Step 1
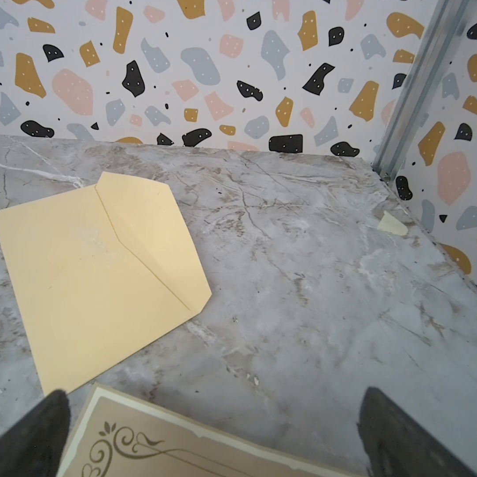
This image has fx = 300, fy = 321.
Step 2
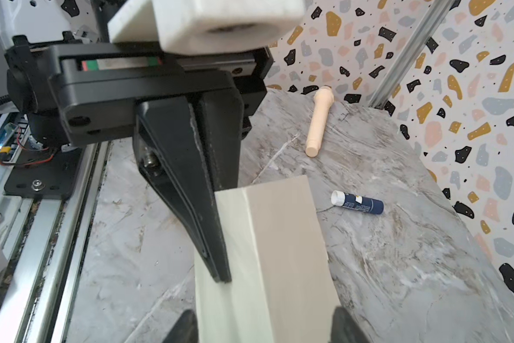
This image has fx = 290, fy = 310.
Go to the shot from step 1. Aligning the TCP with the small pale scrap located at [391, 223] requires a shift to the right.
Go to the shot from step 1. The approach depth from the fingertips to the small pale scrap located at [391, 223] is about 24.8 centimetres.
